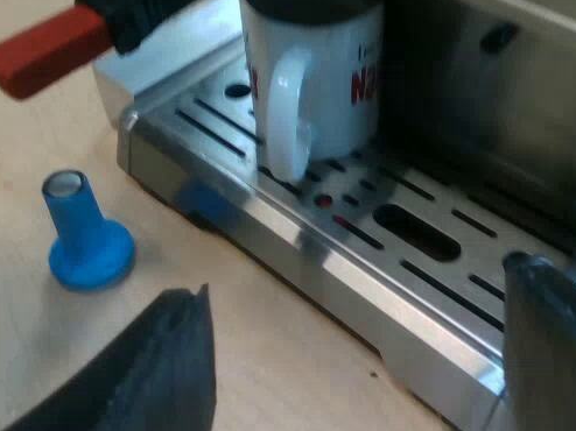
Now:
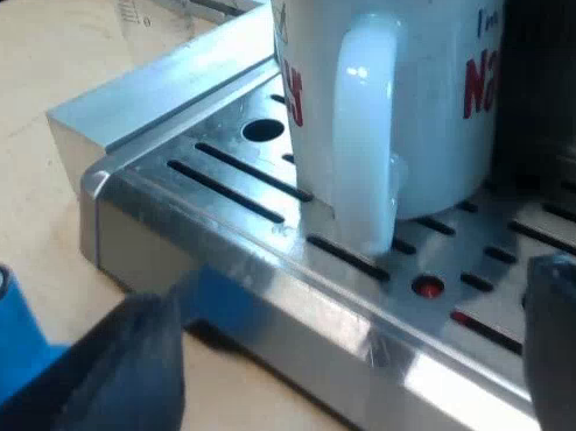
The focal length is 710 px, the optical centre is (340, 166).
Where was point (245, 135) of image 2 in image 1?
[225, 95]
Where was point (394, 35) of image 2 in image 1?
[305, 61]
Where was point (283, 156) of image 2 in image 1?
[248, 112]
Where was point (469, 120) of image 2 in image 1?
[356, 105]
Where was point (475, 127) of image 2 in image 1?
[361, 108]
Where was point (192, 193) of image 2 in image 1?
[190, 133]
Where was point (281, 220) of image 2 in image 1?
[244, 155]
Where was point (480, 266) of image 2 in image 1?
[355, 191]
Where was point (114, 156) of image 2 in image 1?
[139, 102]
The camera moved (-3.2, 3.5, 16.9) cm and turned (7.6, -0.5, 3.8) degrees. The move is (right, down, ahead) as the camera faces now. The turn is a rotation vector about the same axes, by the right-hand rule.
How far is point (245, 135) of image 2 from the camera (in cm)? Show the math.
In image 1: (225, 95)
Lens distortion: small
With the camera's turn undone = (225, 95) rotated by (-7.6, 0.5, -3.8) degrees = (230, 197)
Parallax in y = 197 - 135 = 62 px
Pixels from centre = 197 - 166 = 31 px
Depth = (focal length · move down - pixels from centre · move ahead) / parallax = (710 · 3.5 - 31 · 16.9) / 62 = (2485 - 523.9) / 62 = 1961.1 / 62 = 31.6 cm
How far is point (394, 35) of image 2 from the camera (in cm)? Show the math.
In image 1: (305, 61)
Lens distortion: small
With the camera's turn undone = (305, 61) rotated by (-7.6, 0.5, -3.8) degrees = (308, 158)
Parallax in y = 158 - 35 = 123 px
Pixels from centre = 158 - 166 = -8 px
Depth = (focal length · move down - pixels from centre · move ahead) / parallax = (710 · 3.5 - (-8) · 16.9) / 123 = (2485 - (-135.2)) / 123 = 2620.2 / 123 = 21.3 cm
